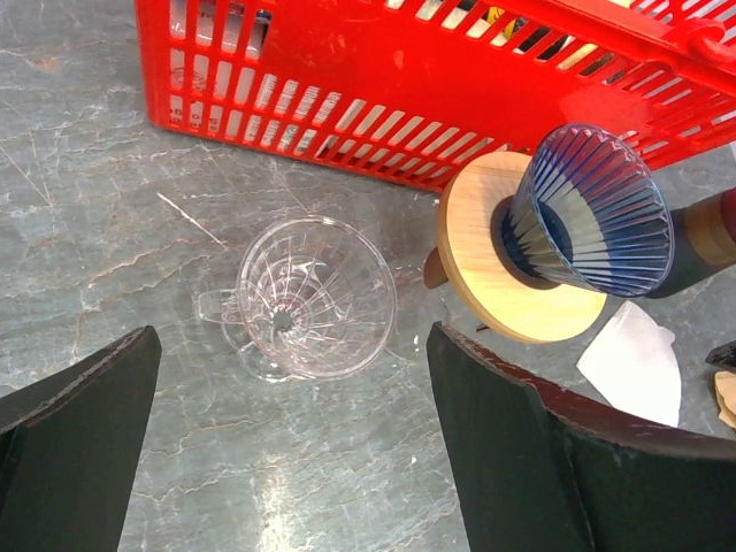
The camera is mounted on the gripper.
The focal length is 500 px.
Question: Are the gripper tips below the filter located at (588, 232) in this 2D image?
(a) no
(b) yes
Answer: (b)

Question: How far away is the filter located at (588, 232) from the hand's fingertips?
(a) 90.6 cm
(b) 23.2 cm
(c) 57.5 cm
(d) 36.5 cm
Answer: (b)

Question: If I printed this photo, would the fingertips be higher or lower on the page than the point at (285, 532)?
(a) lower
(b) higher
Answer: (b)

